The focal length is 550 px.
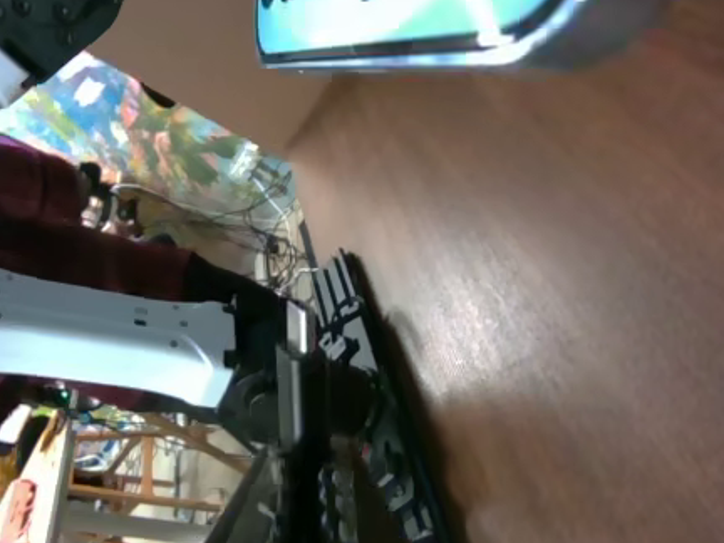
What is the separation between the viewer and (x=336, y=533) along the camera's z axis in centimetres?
6.4

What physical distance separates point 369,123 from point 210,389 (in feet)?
1.47

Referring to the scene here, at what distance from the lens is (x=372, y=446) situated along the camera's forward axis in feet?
1.46

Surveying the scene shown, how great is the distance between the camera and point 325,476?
78 millimetres

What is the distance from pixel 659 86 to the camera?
396mm

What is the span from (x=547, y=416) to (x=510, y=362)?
0.161 ft

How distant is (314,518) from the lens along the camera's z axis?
7.0 cm

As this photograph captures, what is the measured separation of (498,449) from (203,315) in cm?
22.7

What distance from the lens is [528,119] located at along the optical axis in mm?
485

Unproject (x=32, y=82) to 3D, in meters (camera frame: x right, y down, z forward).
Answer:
(-0.138, -0.079, 0.213)

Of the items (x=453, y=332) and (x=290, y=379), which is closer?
(x=290, y=379)

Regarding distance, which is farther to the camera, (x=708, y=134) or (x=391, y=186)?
(x=391, y=186)

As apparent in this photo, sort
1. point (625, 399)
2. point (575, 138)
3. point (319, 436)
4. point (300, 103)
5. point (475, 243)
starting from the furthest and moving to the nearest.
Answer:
point (300, 103)
point (475, 243)
point (575, 138)
point (625, 399)
point (319, 436)

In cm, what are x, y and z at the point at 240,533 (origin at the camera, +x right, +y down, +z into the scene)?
(-1.4, 3.1, 6.2)

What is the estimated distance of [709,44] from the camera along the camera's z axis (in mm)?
379

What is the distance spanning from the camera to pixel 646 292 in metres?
0.35

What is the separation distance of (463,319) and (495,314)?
33mm

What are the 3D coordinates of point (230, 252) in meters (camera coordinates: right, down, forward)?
(-0.648, -0.094, 2.621)

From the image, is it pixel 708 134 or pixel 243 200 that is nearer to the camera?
pixel 708 134

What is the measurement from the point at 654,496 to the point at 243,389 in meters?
0.25

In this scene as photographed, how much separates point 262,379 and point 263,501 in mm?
313

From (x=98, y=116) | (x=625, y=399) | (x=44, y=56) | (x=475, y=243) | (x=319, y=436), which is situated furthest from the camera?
(x=98, y=116)

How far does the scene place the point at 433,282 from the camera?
50.5 centimetres
